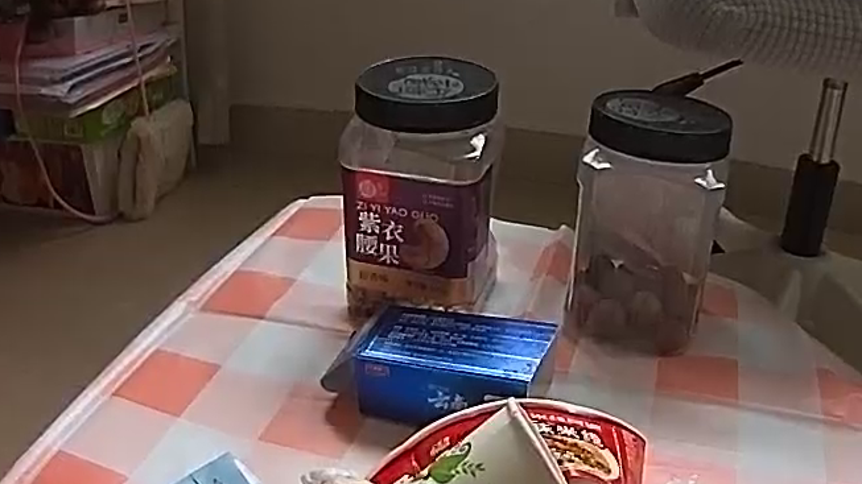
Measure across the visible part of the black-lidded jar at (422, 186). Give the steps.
Real size ≈ 9.9 cm
Endpoints: (341, 188), (493, 185)
Size in the image = sqrt((493 - 341)^2 + (188 - 185)^2) = 152 px
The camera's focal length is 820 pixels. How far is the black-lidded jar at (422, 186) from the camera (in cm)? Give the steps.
Depth = focal length * real size / size in the image = 820 * 9.9 / 152 = 53.4 cm
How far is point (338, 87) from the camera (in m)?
1.429
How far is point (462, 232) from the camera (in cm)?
52.0
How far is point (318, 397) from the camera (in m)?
0.491
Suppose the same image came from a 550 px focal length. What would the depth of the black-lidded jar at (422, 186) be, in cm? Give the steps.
Depth = focal length * real size / size in the image = 550 * 9.9 / 152 = 35.8 cm
